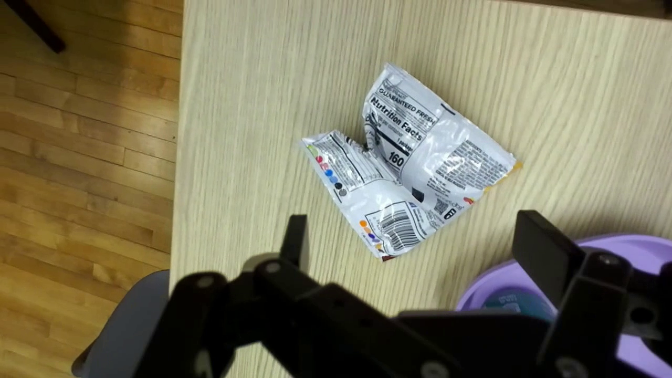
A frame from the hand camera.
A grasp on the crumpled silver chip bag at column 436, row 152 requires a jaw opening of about 0.11 meters.
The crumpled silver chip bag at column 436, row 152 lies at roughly 0.27 meters from the camera.
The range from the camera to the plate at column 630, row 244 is 0.28 meters.
